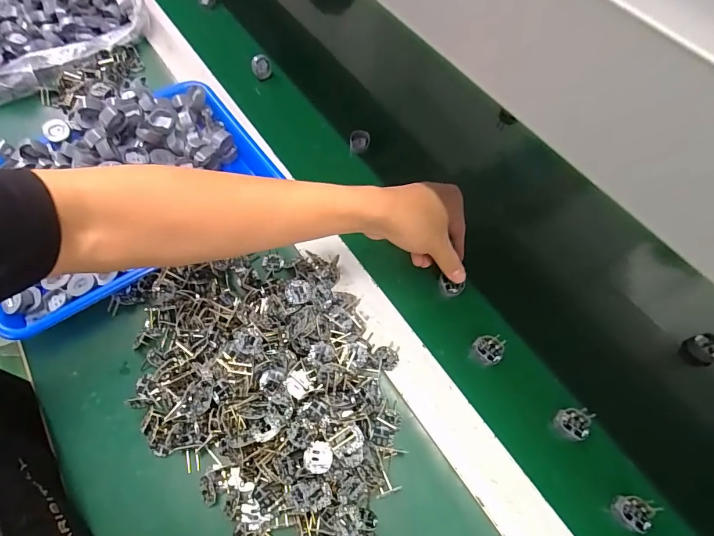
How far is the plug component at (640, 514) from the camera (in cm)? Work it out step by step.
Endpoints: (611, 503), (653, 525)
Actual size ≈ 4.0 cm
Size in the image = √((653 − 611)² + (525 − 503)²) = 47 px
Focal length ≈ 410 px
Distance = focal length × actual size / size in the image = 410 × 4.0 / 47 = 34.9 cm
